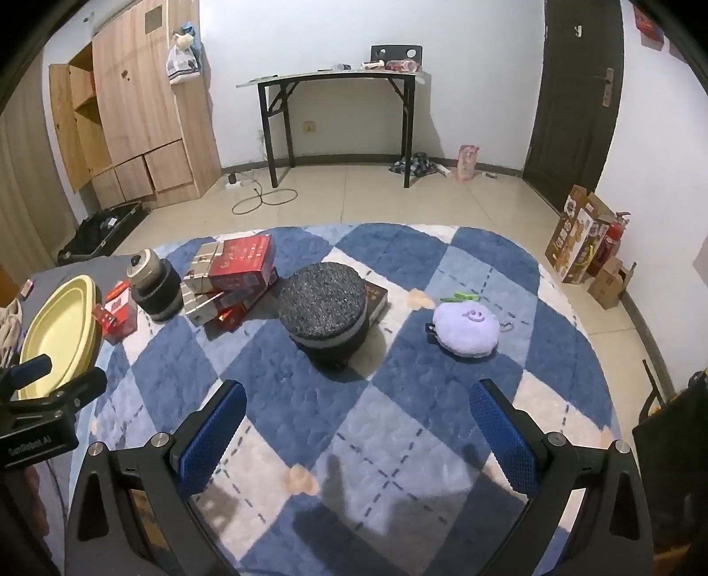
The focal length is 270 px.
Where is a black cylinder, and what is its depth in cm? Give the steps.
Pixel: (325, 310)
Edge pixels: (279, 317), (366, 312)
Apparent size = sqrt((366 - 279)^2 + (317 - 312)^2) = 87 px
Actual size ≈ 6.7 cm
Depth = focal length * actual size / apparent size = 270 * 6.7 / 87 = 20.8 cm
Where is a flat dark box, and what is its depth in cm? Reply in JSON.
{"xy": [376, 297], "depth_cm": 27.2}
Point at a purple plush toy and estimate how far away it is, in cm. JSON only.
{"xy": [467, 328], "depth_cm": 23.3}
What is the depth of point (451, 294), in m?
0.30
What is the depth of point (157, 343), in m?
0.30
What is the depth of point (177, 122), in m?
1.15
